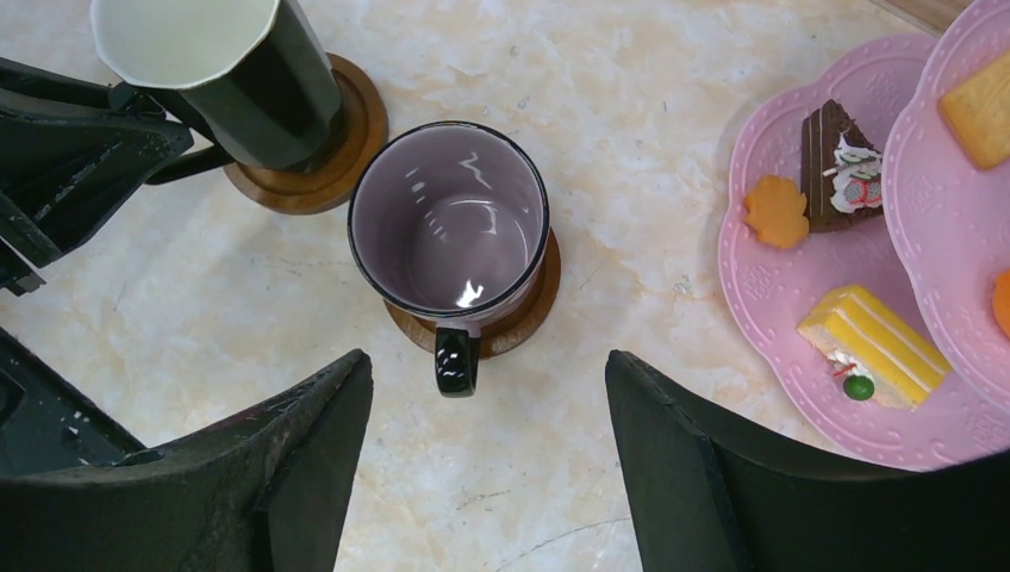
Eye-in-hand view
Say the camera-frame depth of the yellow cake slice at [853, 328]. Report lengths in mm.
272 millimeters.
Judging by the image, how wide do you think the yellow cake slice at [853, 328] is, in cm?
3.7 centimeters.
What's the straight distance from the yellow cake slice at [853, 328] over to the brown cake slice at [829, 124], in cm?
11.4 centimeters.
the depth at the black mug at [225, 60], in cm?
21.3 centimeters.
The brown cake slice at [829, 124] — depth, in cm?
28.6 centimeters.
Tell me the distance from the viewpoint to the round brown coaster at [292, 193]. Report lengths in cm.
32.2 centimeters.
